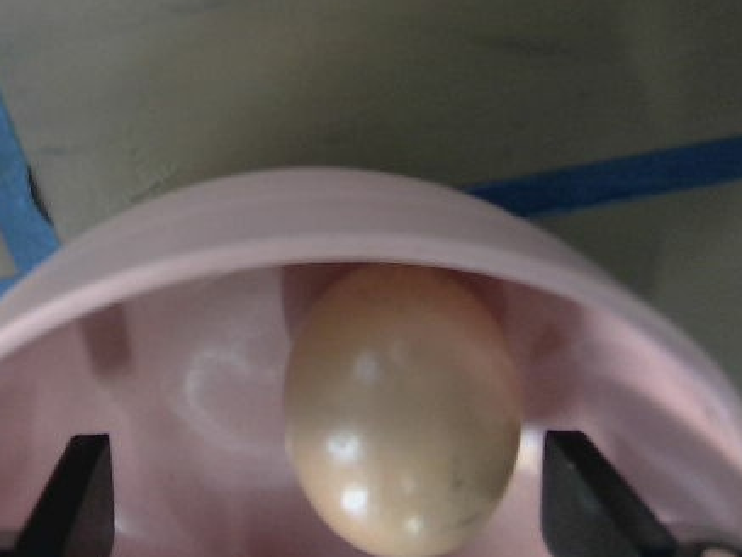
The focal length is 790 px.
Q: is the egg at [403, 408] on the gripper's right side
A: Yes
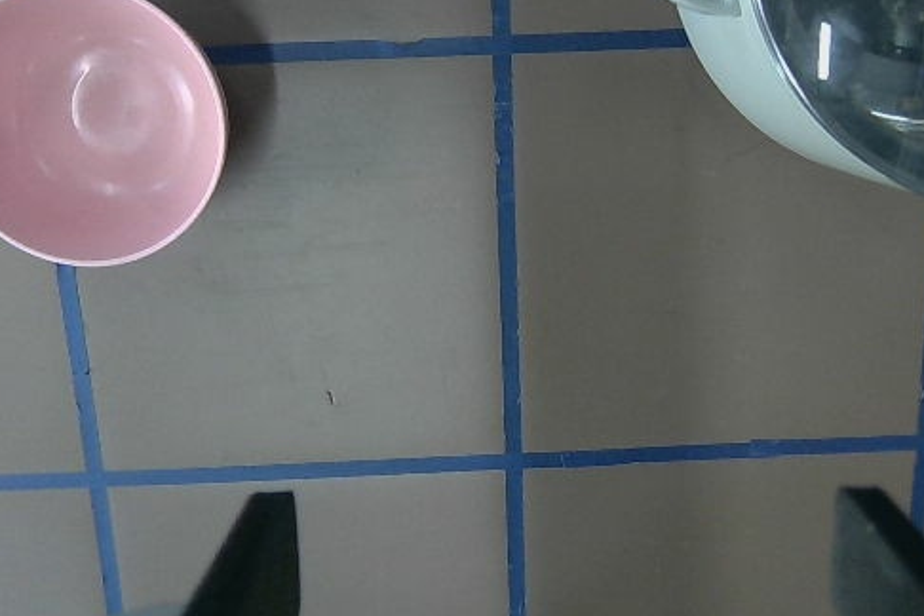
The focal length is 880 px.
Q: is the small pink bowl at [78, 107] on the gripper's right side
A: No
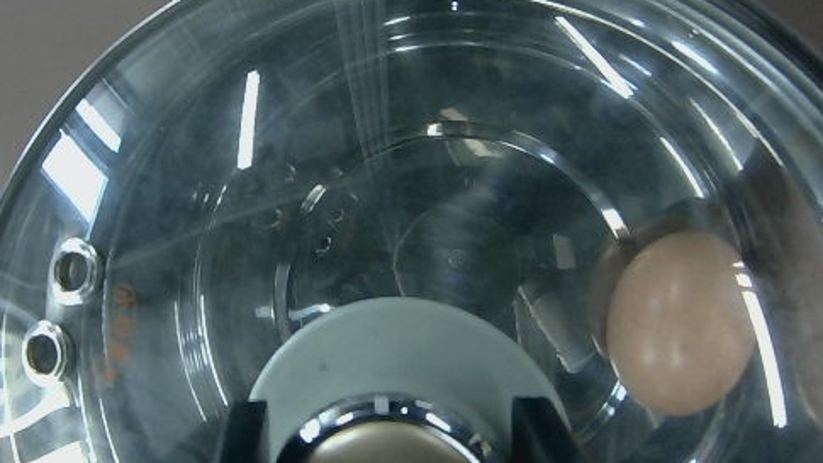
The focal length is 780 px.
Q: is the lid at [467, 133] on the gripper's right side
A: Yes
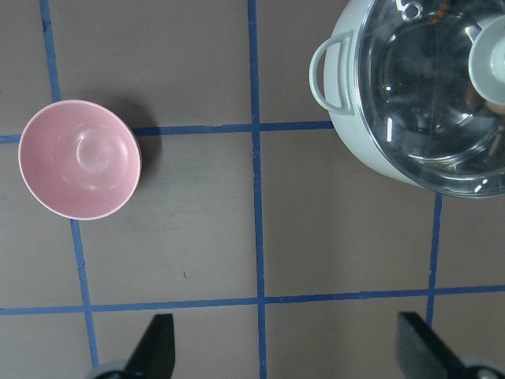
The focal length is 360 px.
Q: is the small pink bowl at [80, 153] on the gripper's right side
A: No
